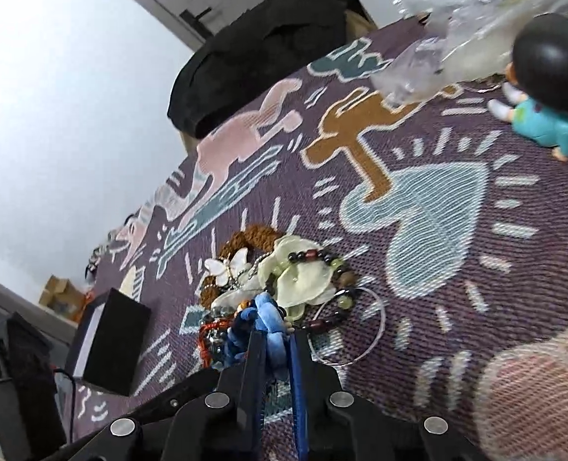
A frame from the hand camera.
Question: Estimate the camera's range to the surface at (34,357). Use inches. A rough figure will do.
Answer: Close to 5 inches.

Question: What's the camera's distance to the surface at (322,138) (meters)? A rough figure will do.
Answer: Roughly 0.32 meters from the viewpoint.

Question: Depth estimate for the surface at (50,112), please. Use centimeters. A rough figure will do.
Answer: I'd estimate 133 centimeters.

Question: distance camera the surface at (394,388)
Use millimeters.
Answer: About 127 millimeters from the camera.

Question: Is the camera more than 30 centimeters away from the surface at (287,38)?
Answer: yes

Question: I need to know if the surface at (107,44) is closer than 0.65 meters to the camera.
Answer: no

